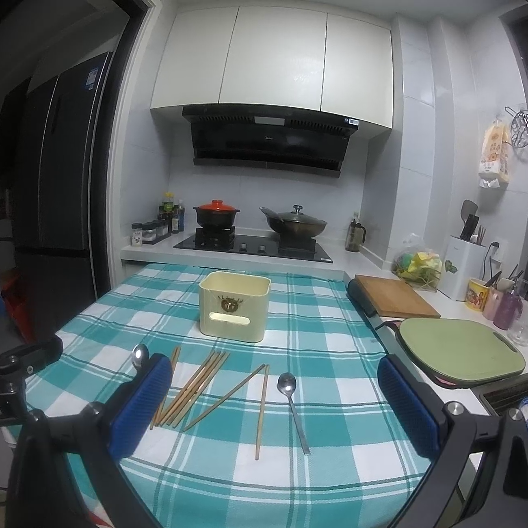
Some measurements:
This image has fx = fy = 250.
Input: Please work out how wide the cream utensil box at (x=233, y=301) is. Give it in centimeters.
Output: 15.7 centimeters
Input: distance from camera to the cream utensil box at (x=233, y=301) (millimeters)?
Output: 545 millimeters
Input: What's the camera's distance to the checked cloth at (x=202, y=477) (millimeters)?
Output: 245 millimeters
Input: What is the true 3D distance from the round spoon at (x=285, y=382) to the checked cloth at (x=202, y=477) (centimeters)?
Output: 23.7 centimeters
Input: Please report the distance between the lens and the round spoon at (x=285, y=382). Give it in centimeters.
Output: 43.8 centimeters
